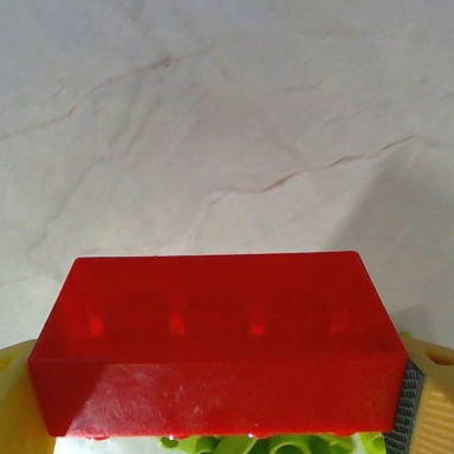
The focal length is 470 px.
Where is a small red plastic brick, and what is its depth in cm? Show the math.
Pixel: (246, 343)
Endpoints: (34, 347), (401, 342)
Size in the image = sqrt((401 - 34)^2 + (347 - 342)^2) = 367 px
Physical size: about 6.3 cm
Distance from the camera = focal length * physical size / size in the image = 470 * 6.3 / 367 = 8.1 cm
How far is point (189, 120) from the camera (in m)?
0.15
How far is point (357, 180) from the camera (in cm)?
15.7
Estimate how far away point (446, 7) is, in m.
0.14
